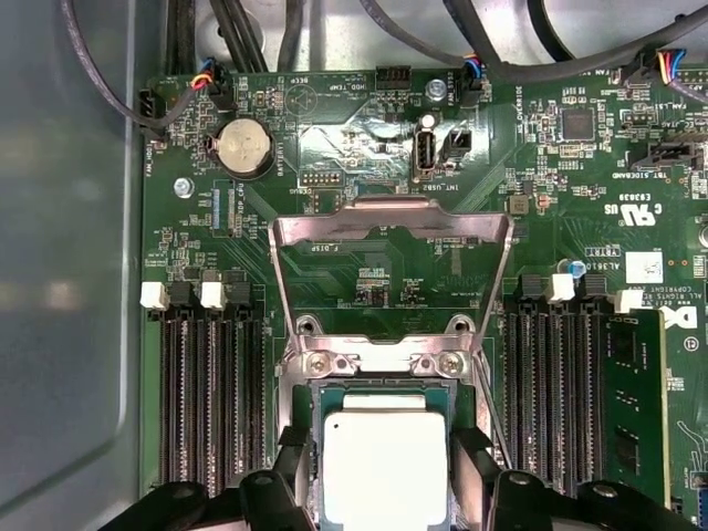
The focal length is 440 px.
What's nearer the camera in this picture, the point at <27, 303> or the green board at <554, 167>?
the point at <27, 303>

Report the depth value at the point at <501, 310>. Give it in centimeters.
15.8 centimeters

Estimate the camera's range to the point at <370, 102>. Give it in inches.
6.4 inches

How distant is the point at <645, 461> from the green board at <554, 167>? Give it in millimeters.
101 millimeters

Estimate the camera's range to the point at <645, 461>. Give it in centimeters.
12.9 centimeters

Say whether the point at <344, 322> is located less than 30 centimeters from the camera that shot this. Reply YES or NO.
YES

